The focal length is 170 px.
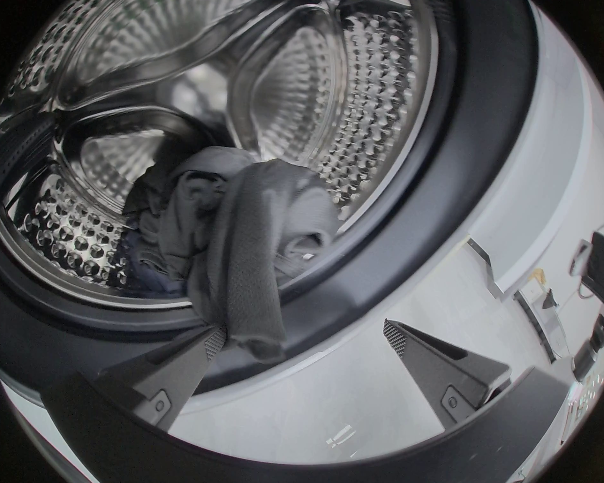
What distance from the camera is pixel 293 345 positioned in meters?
0.12

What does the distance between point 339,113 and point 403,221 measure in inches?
11.96

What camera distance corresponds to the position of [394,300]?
0.12 m

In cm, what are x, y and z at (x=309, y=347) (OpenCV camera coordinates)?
(0.6, 8.4, 11.8)

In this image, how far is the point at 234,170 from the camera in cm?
13.7

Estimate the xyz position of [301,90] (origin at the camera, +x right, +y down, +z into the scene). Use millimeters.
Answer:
(-1, -285, 243)

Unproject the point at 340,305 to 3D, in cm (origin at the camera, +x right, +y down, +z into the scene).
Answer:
(3.4, 5.6, 13.6)

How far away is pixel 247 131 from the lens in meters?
0.23

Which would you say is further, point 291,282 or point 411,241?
point 291,282

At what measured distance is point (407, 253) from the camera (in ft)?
0.41

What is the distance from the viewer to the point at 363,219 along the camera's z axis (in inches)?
6.09

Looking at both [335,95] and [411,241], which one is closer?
[411,241]

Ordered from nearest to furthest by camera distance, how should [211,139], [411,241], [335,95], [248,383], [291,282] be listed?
1. [248,383]
2. [411,241]
3. [291,282]
4. [211,139]
5. [335,95]

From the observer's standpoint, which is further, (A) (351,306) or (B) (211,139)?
(B) (211,139)

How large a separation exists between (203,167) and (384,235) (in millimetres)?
175

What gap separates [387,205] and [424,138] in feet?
0.22

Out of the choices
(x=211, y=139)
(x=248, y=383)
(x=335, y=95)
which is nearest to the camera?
(x=248, y=383)

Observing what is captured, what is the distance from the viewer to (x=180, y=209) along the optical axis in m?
0.12

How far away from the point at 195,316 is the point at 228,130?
0.813ft

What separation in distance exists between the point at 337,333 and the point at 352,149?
31.3 cm

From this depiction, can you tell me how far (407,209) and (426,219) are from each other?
0.02 metres

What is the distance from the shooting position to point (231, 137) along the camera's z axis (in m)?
0.22

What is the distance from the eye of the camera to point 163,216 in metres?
0.13
